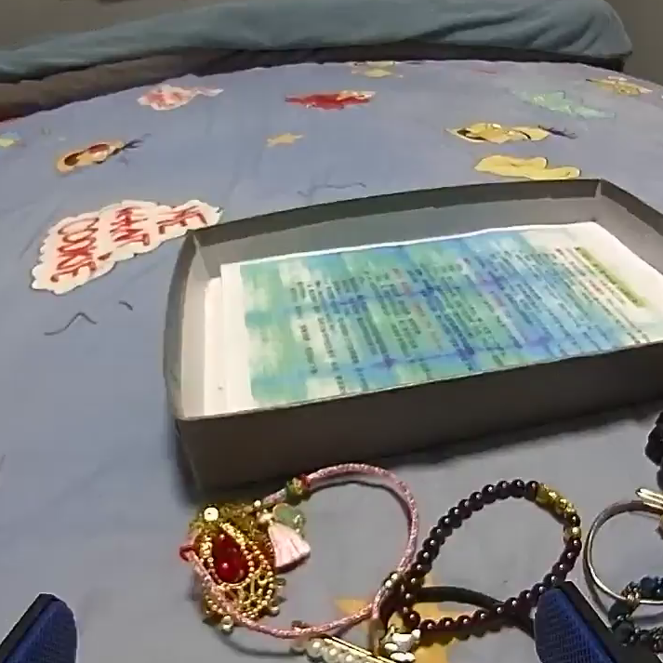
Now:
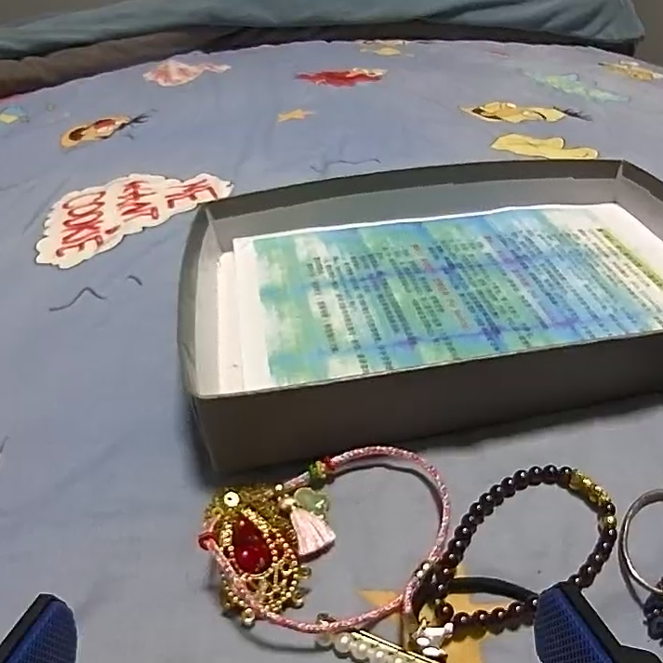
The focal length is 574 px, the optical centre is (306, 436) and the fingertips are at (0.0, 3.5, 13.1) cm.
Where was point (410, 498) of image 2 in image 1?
[381, 513]
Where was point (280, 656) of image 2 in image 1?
[257, 661]
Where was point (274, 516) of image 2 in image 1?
[253, 530]
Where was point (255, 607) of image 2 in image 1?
[233, 615]
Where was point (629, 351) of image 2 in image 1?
[600, 366]
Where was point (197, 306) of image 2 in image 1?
[184, 330]
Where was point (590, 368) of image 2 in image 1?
[561, 384]
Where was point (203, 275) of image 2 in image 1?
[190, 300]
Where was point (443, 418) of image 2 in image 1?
[415, 436]
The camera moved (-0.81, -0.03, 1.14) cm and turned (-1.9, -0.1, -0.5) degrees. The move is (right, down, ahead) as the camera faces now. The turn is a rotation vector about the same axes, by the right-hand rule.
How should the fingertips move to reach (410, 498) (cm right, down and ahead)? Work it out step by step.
Same point in image 1: (381, 513)
Lens distortion: small
Corrected for the turn = (381, 513) rotated by (1.9, 0.1, 0.5) degrees = (381, 494)
Disparity in x = 381 - 410 = -29 px
Pixels from centre = 381 - 306 = 75 px
Depth = (focal length * move right - pixels from centre * move ahead) / disparity = (574 * (-0.81) - 75 * 1.14) / (-29) = (-464.94 - 85.5) / (-29) = -550.44 / (-29) = 19.0 cm
Right of the camera = (x - centre x) * depth / focal length = (410 - 306) * 19.0 / 574 = 3.4 cm
Down from the camera = (y - centre y) * depth / focal length = (498 - 436) * 19.0 / 574 = 2.1 cm
From the fingertips = (right, down, depth) - fingertips = (3.4, 2.1, 19.0) - (0.0, 3.5, 13.1) = (3.4, -1.4, 5.9) cm
If I closed now, would that point be between the fingertips? no
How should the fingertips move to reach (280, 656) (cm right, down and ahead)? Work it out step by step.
Same point in image 1: (257, 661)
Lens distortion: too large to triangulate
Depth ~ 16.0 cm
Right of the camera ~ -0.8 cm
Down from the camera ~ 6.4 cm
From the fingertips = (right, down, depth) - fingertips = (-0.8, 6.4, 16.0) - (0.0, 3.5, 13.1) = (-0.8, 2.9, 2.9) cm
If I closed now, would that point be between the fingertips? no
